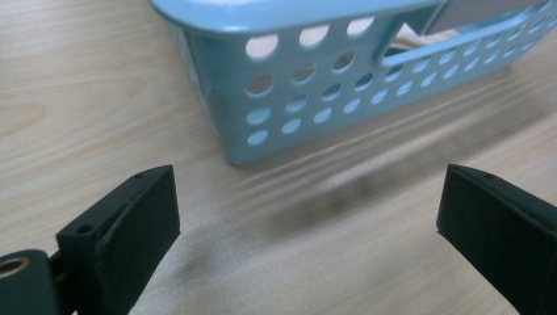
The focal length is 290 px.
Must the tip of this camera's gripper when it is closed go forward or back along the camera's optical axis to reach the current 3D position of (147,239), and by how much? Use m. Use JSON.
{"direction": "back", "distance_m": 0.039}

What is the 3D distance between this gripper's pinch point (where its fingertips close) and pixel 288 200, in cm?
2.0

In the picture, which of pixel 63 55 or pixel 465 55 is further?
pixel 63 55

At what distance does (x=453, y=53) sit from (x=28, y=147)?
0.20 m

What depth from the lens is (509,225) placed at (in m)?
0.07

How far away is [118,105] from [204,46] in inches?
4.09

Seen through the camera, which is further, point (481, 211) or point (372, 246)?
point (372, 246)

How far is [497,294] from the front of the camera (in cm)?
11.5

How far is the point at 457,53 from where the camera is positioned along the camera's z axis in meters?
0.13

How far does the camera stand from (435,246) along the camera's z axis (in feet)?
0.40

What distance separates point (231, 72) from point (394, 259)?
0.325 feet

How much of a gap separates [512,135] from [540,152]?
0.049 feet

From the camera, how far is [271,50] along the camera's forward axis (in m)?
0.08

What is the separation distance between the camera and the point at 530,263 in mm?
63

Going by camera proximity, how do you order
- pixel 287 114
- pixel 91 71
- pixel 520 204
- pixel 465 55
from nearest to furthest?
pixel 520 204 < pixel 287 114 < pixel 465 55 < pixel 91 71

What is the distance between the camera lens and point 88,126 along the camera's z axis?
14.0 centimetres

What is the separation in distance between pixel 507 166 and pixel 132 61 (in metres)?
0.21

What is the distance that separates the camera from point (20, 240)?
0.370 ft

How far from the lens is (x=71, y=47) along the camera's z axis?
6.49 inches

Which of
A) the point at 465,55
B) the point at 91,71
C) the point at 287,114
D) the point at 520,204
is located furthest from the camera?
the point at 91,71

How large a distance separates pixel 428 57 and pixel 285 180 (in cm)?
8.2

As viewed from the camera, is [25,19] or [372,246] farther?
[25,19]

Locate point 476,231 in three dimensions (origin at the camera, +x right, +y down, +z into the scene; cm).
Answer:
(5.4, 2.0, 7.8)

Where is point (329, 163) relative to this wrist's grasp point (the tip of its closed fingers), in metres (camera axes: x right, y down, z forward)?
(0.015, -0.005, 0.026)

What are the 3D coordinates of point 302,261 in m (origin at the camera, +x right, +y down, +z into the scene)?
(0.010, 0.042, 0.116)

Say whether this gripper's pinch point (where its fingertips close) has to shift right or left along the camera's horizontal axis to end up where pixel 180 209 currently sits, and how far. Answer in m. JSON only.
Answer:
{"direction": "left", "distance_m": 0.052}

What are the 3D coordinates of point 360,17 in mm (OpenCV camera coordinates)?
(18, -31, 64)
